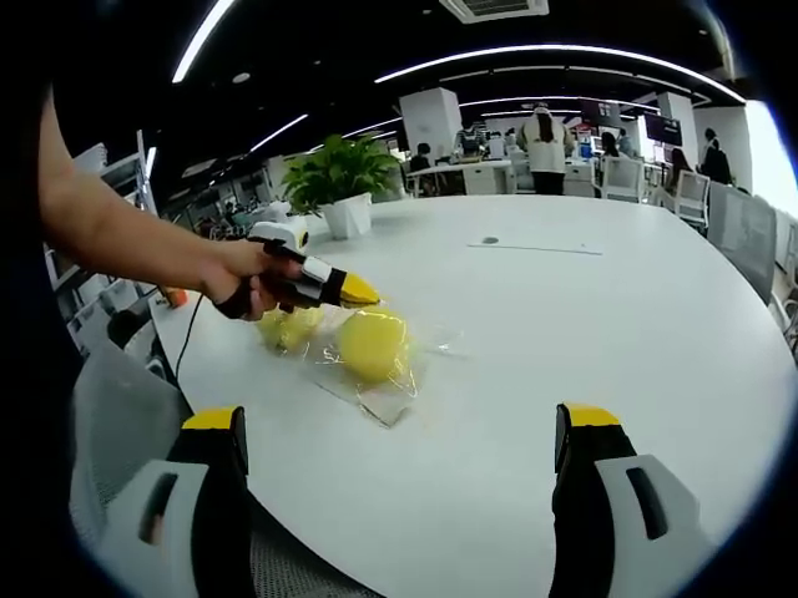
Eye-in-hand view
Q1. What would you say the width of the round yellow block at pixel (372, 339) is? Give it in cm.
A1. Something like 7.8 centimetres.

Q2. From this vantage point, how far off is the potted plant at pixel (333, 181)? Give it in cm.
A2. Maybe 69.4 centimetres.

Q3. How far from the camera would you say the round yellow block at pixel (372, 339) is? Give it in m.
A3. Somewhere near 0.272 metres.

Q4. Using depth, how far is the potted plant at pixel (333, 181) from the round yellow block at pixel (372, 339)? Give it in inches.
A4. roughly 23.2 inches

